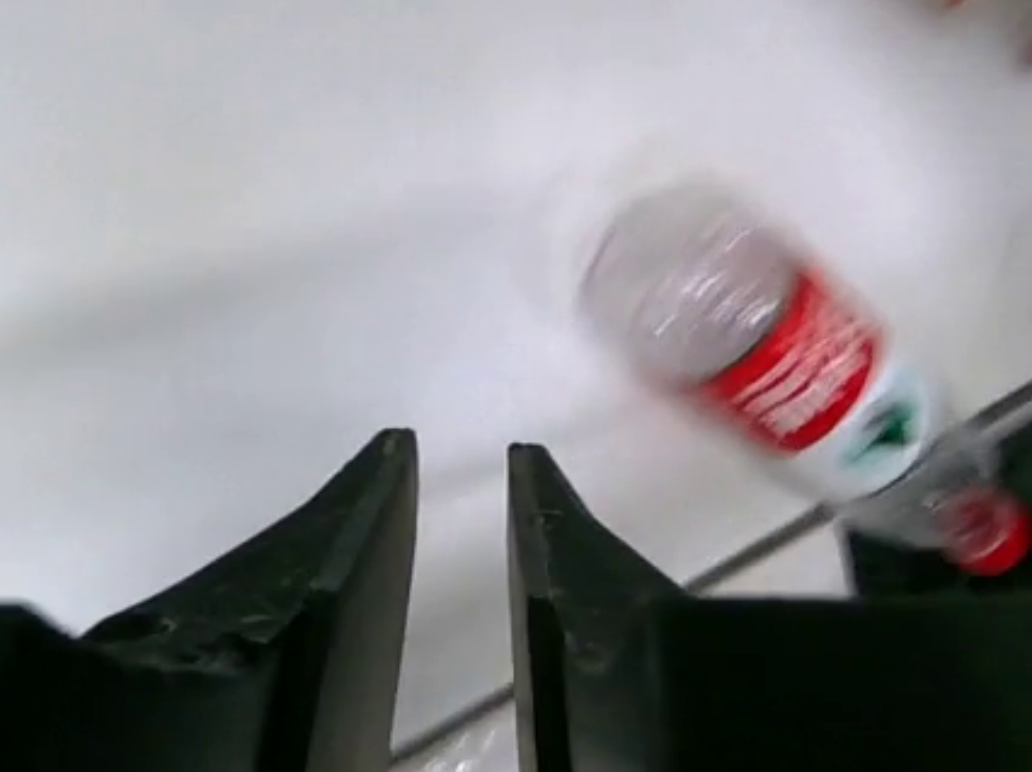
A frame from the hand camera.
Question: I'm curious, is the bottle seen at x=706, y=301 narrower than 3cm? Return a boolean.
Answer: false

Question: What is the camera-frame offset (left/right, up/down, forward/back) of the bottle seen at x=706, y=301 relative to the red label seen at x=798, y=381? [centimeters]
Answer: left 3.1cm, up 2.6cm, back 0.3cm

